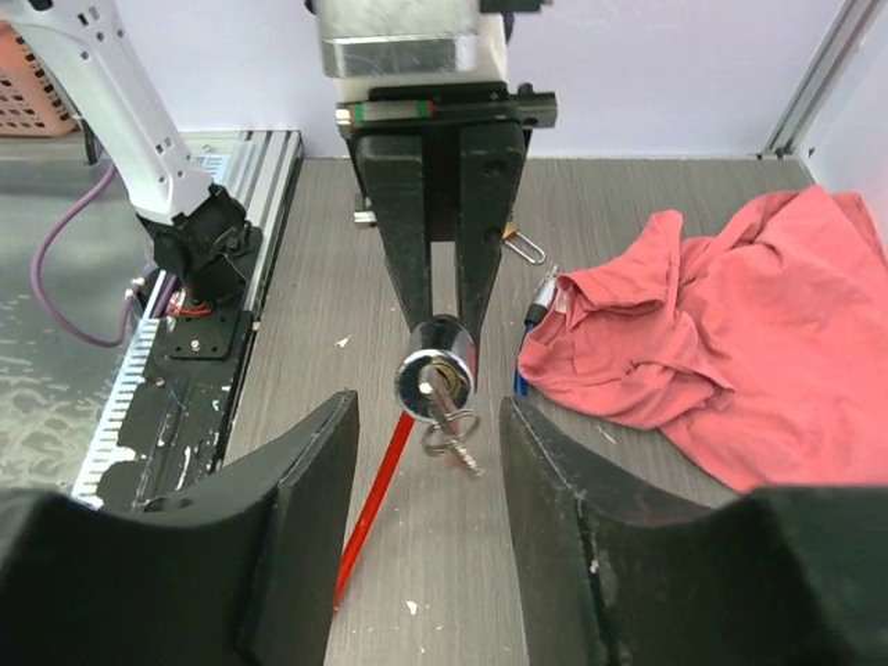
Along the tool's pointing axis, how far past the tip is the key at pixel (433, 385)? 10 mm
